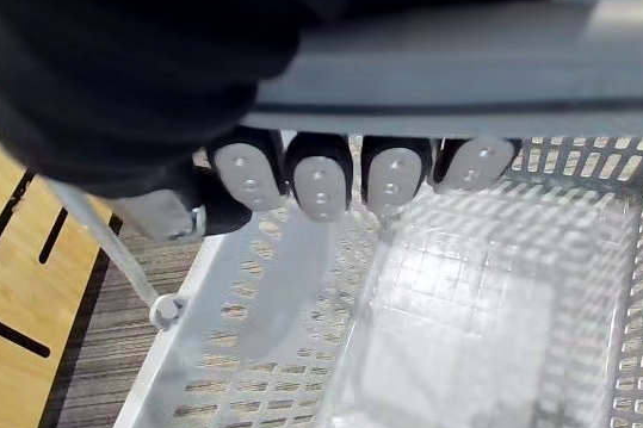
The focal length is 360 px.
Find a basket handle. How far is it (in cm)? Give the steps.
Position in the image: (490, 69)
Endpoints: (478, 8), (478, 135)
Size in the image = 135 - 8 = 127 px
Real size ≈ 1.9 cm
Depth = focal length · real size / size in the image = 360 · 1.9 / 127 = 5.4 cm
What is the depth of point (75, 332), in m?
0.710
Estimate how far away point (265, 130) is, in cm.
8.0
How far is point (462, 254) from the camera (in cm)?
34.3
